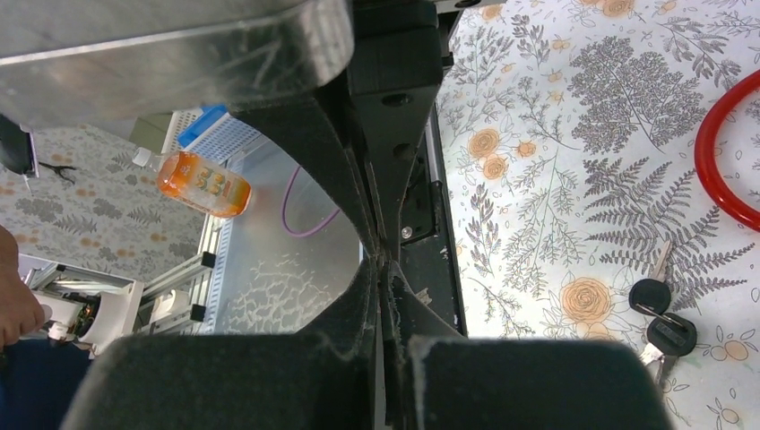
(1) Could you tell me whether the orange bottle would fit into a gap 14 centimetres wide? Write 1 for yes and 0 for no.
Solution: 1
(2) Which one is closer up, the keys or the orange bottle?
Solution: The keys.
